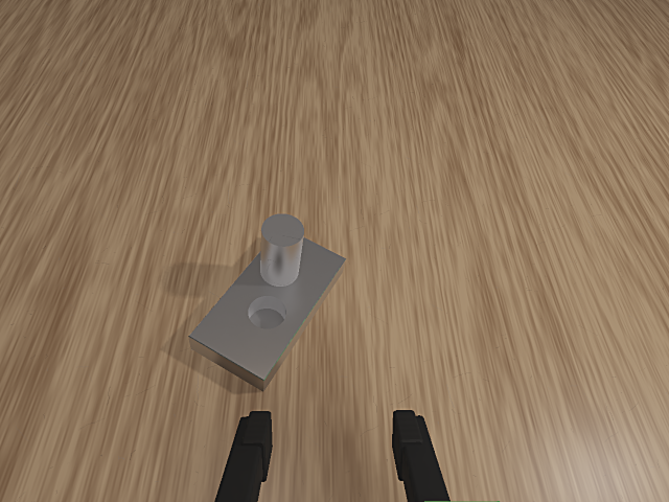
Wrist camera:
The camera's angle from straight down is 38 degrees.
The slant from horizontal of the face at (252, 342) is 0 degrees.
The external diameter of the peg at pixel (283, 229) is 3 centimetres.
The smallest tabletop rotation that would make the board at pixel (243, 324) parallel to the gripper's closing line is 62 degrees.
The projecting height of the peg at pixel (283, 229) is 4 centimetres.
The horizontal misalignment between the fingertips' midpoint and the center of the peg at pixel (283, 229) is 15 centimetres.
